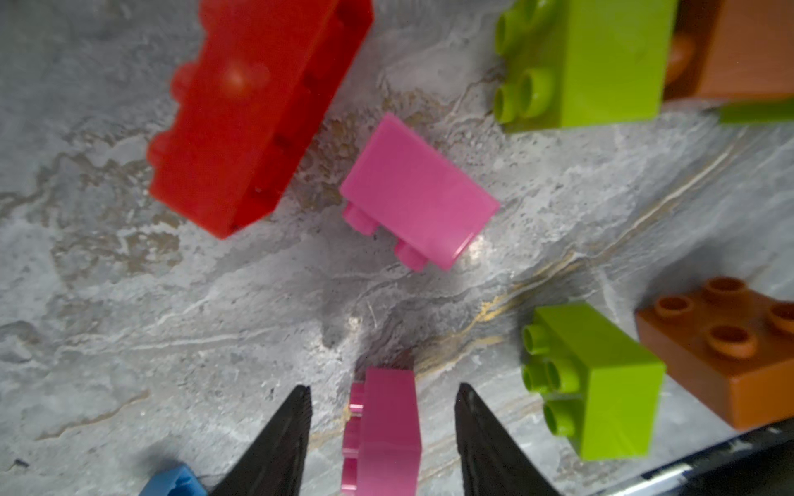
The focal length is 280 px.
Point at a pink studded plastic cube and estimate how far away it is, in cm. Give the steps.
Pixel: (406, 191)
Edge pixels: (358, 159), (466, 246)
Size in pixels = sqrt((466 - 358)^2 + (246 - 159)^2) = 139 px
Real size ≈ 3.1 cm
Distance from the camera = focal length * real size / size in pixels = 280 * 3.1 / 139 = 6.2 cm
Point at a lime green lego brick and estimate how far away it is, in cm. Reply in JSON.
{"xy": [596, 376], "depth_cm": 7.5}
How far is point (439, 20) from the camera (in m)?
0.079
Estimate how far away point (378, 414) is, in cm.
9.3
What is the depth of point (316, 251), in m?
0.099
